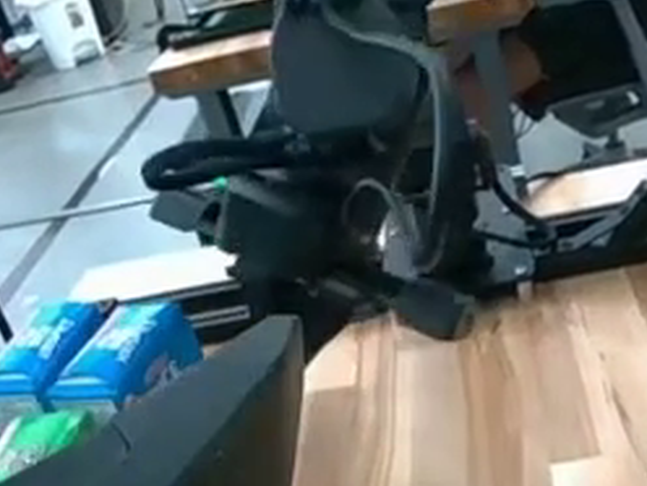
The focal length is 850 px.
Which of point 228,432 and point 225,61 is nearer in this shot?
point 228,432

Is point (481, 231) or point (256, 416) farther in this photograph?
point (481, 231)

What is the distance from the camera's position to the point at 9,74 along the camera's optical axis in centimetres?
536.6

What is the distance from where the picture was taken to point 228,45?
1.719 meters

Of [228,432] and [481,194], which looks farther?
[481,194]

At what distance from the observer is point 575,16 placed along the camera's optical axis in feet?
5.586

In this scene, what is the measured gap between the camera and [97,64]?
543.8 cm

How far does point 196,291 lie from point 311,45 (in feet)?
1.515

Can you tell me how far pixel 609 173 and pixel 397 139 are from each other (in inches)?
18.81

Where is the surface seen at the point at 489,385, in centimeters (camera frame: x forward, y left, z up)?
(60.0, -12.0, -10.2)

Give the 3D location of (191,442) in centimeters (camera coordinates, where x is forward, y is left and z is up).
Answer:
(7.2, 1.1, -1.6)

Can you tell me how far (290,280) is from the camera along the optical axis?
1.433ft

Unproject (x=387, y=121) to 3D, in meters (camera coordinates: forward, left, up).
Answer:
(0.368, -0.029, 0.053)

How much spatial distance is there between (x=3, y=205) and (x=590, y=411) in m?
3.523

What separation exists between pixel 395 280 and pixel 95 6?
5.396m

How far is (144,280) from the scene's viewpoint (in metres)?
0.857

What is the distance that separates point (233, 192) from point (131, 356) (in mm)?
105

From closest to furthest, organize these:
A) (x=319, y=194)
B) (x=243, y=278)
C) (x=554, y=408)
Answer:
1. (x=319, y=194)
2. (x=243, y=278)
3. (x=554, y=408)

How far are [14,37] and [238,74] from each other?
433.2 cm

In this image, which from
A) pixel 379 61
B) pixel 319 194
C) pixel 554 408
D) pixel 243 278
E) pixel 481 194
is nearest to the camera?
pixel 379 61

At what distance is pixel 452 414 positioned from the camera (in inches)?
23.02

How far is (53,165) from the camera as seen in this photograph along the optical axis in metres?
3.993

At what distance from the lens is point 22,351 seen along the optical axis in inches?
18.22
